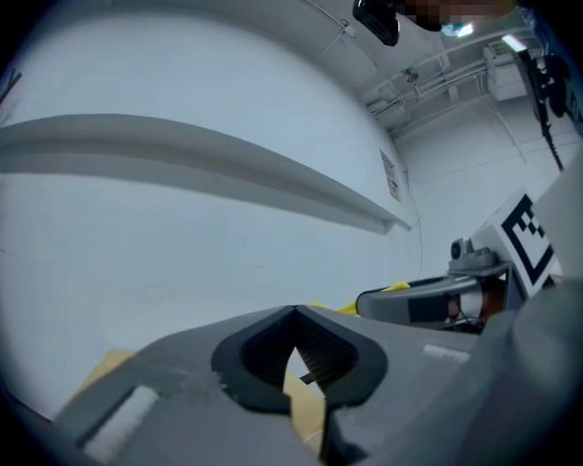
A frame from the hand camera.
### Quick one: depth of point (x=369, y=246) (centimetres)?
110.0 cm

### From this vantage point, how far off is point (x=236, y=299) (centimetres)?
49.9 cm

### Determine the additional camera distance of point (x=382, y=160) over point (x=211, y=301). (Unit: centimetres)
76.9 cm

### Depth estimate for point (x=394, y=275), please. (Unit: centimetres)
125.8 cm

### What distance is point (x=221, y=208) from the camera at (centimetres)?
50.7 cm

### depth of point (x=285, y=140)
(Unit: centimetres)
52.4 cm

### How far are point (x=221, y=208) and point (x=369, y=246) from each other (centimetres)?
109.2 cm

